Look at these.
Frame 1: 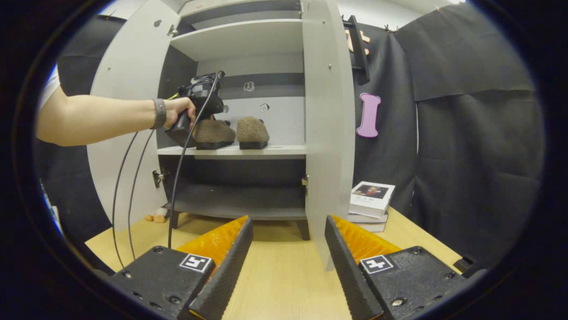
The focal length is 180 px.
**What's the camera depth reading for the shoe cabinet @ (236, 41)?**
About 46.3 centimeters from the camera.

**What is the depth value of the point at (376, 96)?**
It's about 85.2 centimeters away.

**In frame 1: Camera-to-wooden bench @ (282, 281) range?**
I'd estimate 29.8 centimeters.

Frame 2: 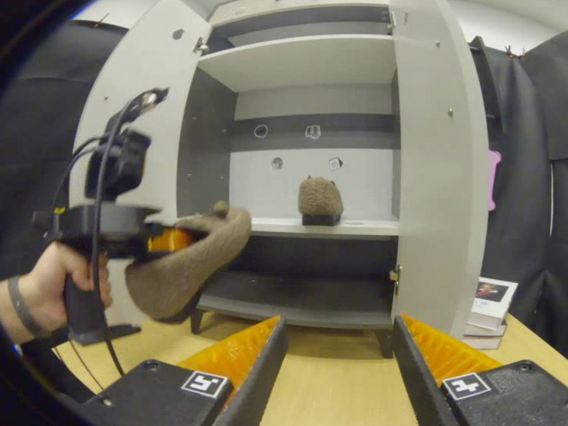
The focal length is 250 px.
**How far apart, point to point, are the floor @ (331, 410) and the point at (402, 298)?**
I'd say 24.6 centimeters.

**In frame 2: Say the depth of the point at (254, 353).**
Looks like 10.4 centimeters.

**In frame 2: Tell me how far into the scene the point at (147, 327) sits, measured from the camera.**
It's roughly 53.4 centimeters from the lens.

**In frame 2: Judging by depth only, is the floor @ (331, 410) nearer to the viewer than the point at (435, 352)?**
no

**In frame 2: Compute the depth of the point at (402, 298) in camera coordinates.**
31.4 centimeters, roughly.

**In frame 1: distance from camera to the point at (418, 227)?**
41.7 centimeters, roughly.

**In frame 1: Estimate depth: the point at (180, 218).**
It's 55.1 centimeters away.

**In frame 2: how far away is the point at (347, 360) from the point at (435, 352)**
The distance is about 42.1 centimeters.

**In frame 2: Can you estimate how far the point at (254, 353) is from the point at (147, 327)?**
About 62.7 centimeters, straight-line.

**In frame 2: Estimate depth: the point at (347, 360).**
That's 40.6 centimeters.

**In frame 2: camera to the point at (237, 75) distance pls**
Estimated at 59.2 centimeters.

